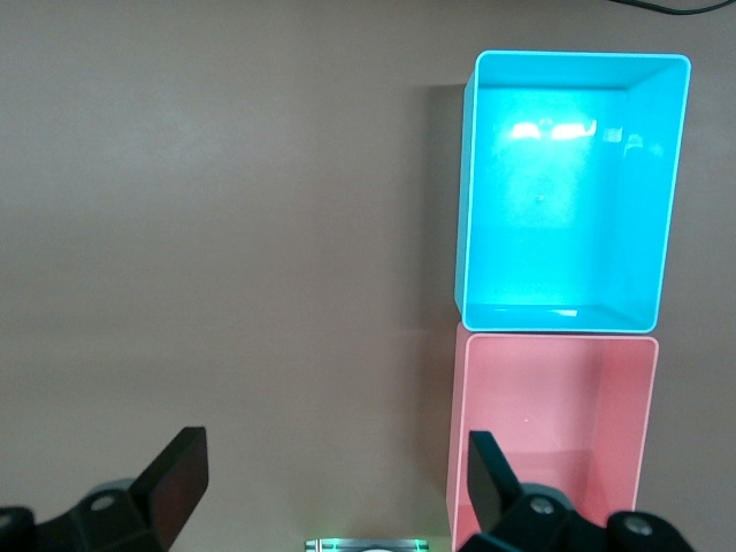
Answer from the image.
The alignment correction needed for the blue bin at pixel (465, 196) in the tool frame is 5in right and 5in up.
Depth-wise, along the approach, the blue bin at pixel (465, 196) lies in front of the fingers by 16in.
